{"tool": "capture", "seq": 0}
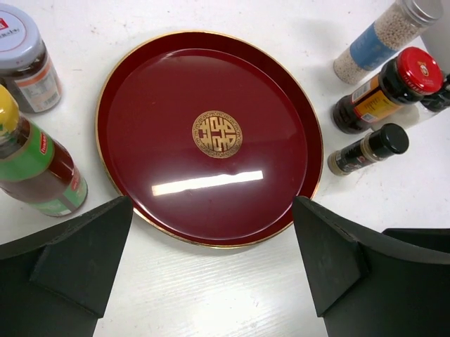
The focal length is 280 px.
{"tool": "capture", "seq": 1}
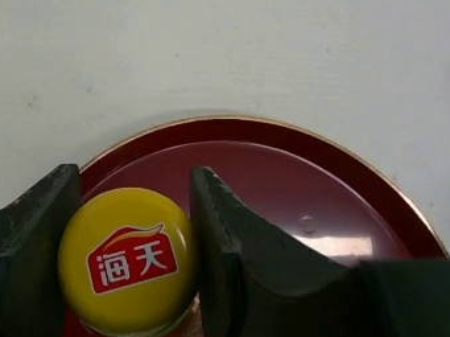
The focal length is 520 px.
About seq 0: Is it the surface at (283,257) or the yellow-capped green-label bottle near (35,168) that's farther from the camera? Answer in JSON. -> {"value": "surface at (283,257)"}
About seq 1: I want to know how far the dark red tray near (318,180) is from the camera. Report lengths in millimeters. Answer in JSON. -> {"value_mm": 386}
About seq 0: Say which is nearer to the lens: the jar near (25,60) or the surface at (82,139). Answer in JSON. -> {"value": "jar near (25,60)"}
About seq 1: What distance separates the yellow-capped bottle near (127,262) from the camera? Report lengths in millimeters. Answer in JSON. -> {"value_mm": 113}
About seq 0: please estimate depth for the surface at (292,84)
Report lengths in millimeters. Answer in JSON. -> {"value_mm": 416}
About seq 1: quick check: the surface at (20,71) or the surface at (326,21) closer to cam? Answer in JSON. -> {"value": "surface at (20,71)"}
